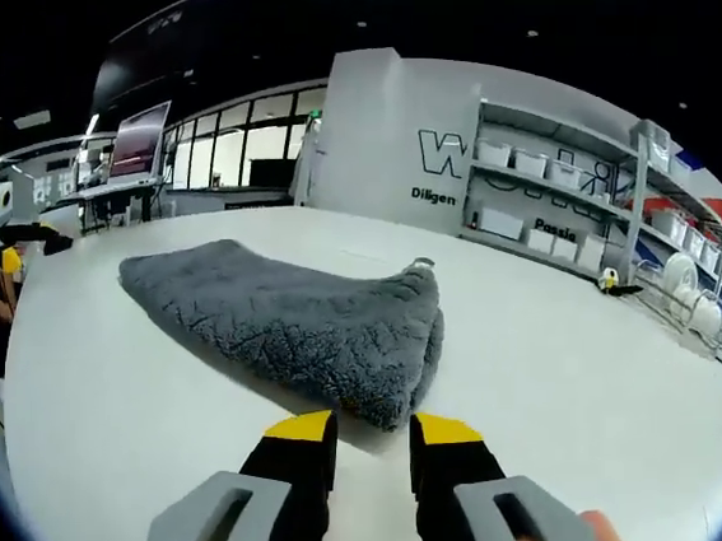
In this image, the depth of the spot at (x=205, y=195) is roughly 2.16 metres.
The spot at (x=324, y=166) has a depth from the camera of 2.87 metres.
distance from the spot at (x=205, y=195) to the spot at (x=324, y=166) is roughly 1.33 metres
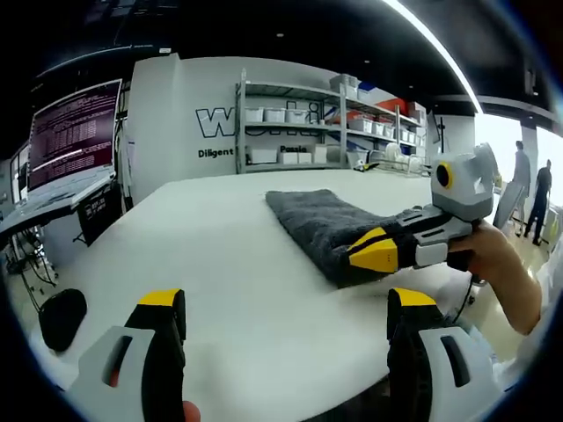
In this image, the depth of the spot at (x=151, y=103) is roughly 1.82 metres.
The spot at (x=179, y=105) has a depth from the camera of 2.09 metres.
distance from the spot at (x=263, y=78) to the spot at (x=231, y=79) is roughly 0.53 metres
